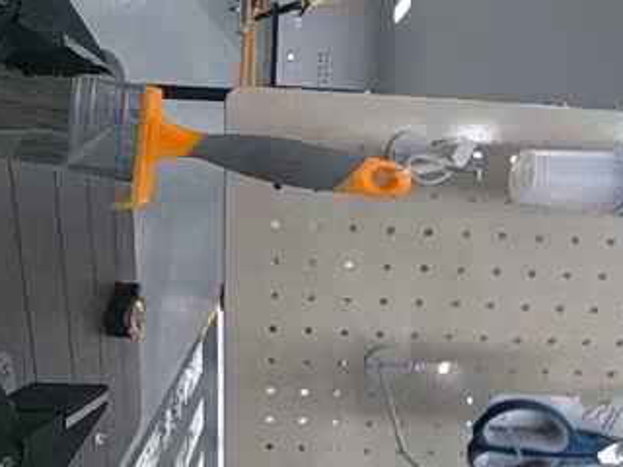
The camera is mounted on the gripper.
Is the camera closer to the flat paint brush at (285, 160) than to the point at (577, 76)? yes
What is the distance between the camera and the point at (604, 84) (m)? roughly 3.061 meters
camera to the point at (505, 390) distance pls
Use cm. roughly 35.8 centimeters
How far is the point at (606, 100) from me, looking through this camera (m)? roughly 3.087 meters
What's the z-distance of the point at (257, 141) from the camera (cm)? roughly 21.5 centimeters
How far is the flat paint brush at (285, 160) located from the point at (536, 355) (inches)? roughly 11.0 inches
